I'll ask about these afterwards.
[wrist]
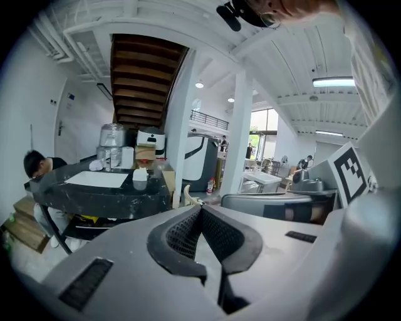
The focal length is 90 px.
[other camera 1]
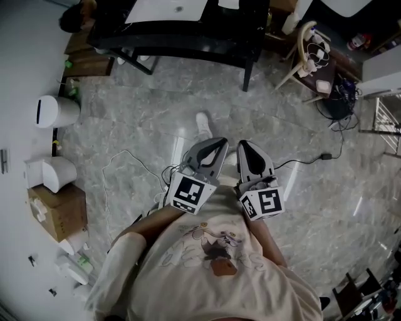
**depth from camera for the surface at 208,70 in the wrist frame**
I'd say 13.5 feet.

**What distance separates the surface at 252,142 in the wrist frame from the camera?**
About 21.0 feet.

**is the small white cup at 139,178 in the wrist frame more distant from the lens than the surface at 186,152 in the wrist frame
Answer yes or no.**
no

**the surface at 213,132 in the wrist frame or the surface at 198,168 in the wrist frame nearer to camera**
The surface at 198,168 in the wrist frame is closest.

